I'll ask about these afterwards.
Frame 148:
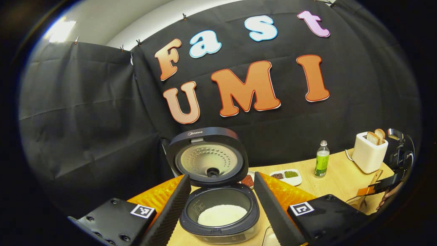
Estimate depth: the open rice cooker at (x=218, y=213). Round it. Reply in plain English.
Roughly 38 centimetres from the viewpoint.

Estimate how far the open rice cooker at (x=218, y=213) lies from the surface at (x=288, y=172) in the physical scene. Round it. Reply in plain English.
Somewhere around 44 centimetres.

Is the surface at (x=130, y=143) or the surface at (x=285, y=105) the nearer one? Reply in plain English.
That would be the surface at (x=285, y=105).

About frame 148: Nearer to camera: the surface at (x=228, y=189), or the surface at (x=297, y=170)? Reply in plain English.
The surface at (x=228, y=189), it seems.

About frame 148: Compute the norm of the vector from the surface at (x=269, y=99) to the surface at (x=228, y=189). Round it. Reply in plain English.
The distance is about 56 centimetres.

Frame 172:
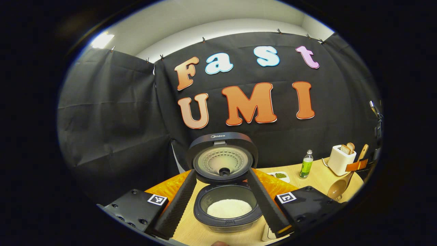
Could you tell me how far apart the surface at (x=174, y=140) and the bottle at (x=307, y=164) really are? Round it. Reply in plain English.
119 centimetres

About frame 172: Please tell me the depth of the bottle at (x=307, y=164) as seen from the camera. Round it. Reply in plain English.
That's 41 centimetres.

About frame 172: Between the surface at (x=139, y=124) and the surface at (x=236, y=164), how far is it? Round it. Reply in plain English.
Around 86 centimetres.

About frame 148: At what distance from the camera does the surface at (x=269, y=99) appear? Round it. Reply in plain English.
It's 70 centimetres away.

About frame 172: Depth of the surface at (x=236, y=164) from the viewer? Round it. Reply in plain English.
I'd say 36 centimetres.

